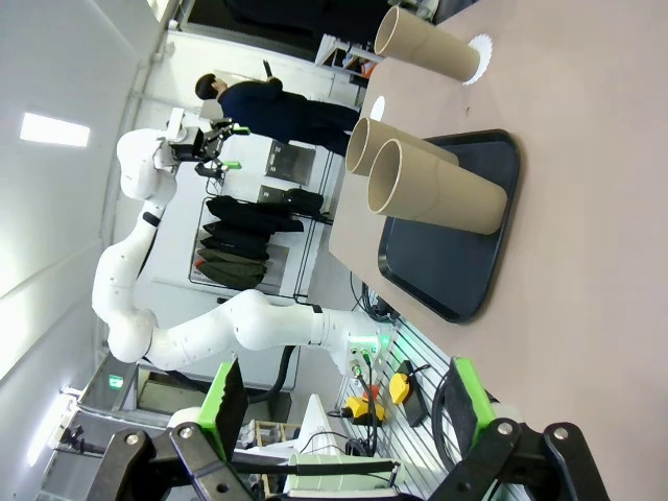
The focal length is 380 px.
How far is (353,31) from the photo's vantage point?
6.953 feet

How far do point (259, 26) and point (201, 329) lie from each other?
239.4cm

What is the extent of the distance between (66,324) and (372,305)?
12.071ft

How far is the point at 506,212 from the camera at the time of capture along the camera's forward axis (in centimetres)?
41.9

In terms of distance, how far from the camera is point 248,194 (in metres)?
4.174

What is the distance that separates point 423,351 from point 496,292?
41.0 centimetres

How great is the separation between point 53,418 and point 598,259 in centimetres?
436.5

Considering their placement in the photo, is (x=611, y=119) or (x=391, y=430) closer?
(x=611, y=119)

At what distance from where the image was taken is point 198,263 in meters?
3.842

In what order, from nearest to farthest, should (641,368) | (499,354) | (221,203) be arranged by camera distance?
(641,368) < (499,354) < (221,203)

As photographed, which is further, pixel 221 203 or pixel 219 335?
pixel 221 203

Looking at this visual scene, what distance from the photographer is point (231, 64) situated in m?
3.921

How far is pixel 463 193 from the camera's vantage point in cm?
40.6

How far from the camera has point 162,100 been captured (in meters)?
3.861

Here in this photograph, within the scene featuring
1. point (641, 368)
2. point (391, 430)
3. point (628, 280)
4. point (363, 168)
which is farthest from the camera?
point (391, 430)

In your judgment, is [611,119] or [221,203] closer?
[611,119]

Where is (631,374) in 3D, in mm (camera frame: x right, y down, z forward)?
(247, 96, 234)

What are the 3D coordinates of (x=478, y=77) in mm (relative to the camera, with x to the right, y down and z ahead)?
(229, -289, 526)

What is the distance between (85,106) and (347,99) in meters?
2.860

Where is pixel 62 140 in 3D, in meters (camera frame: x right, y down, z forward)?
(-2.272, -0.988, 2.466)

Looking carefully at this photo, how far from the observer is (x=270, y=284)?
4377mm

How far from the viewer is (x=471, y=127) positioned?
1.752 feet

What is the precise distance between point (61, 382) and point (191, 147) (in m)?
3.839
